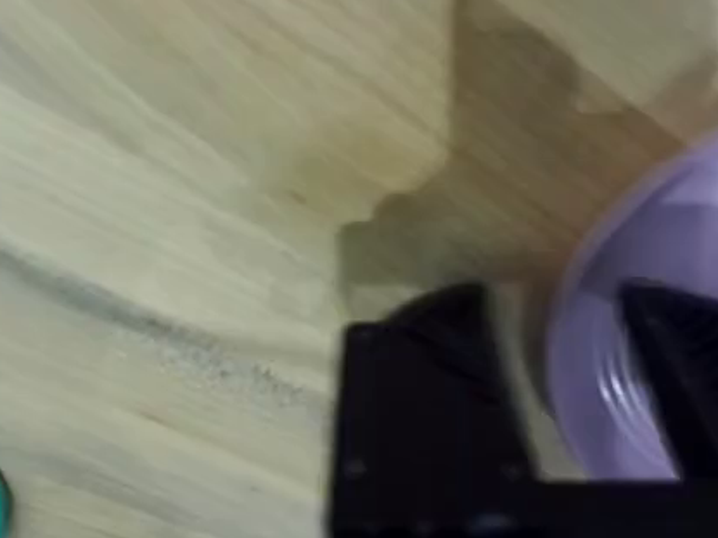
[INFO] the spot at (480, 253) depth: 7.9 inches.
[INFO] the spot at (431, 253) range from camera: 7.9 inches.
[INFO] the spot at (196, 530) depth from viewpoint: 10.4 inches.
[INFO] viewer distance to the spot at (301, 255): 8.0 inches.
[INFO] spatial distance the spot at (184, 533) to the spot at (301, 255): 5.5 inches.
